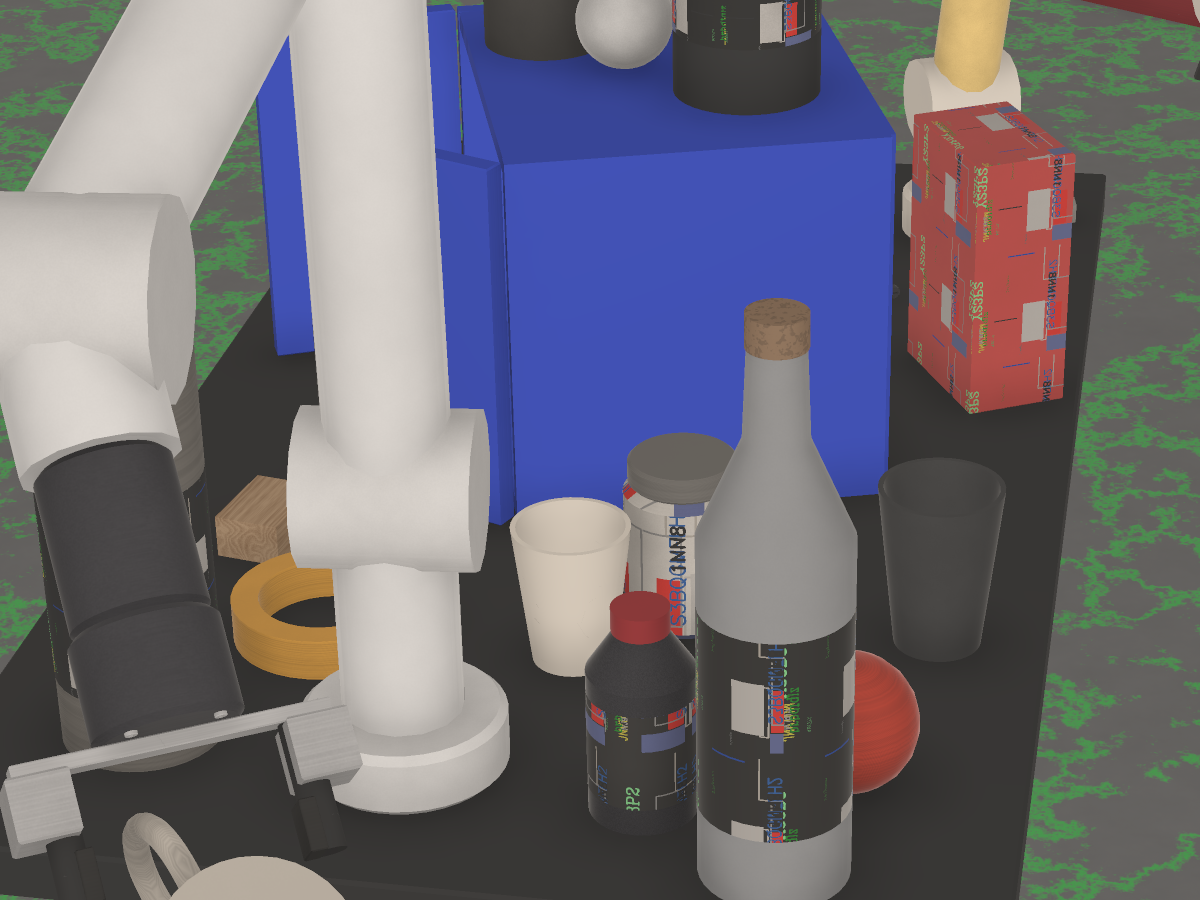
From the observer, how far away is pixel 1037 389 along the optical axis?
1959 millimetres

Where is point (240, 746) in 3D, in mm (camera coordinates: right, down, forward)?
(-190, 157, 1623)

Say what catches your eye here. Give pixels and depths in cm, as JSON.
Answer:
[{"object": "block", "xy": [255, 522], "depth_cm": 179.0}]

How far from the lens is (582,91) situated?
6.007ft

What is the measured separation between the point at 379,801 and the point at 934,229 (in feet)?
1.986

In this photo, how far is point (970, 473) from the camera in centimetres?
168.6

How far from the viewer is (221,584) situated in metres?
1.778

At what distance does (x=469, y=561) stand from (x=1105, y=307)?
2.486m

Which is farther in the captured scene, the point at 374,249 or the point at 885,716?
the point at 885,716

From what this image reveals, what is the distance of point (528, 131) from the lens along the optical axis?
5.823 ft

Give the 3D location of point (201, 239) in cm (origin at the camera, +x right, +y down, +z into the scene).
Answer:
(-53.7, -28.4, 413.7)

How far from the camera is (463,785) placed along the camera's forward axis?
1563 millimetres

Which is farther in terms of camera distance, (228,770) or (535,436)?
(535,436)

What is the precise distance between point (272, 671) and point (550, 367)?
0.249 metres

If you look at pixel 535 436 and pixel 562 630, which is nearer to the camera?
pixel 562 630

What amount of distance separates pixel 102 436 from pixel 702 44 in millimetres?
717

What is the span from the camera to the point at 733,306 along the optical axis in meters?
1.789

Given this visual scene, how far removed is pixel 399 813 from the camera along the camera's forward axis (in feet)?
5.122
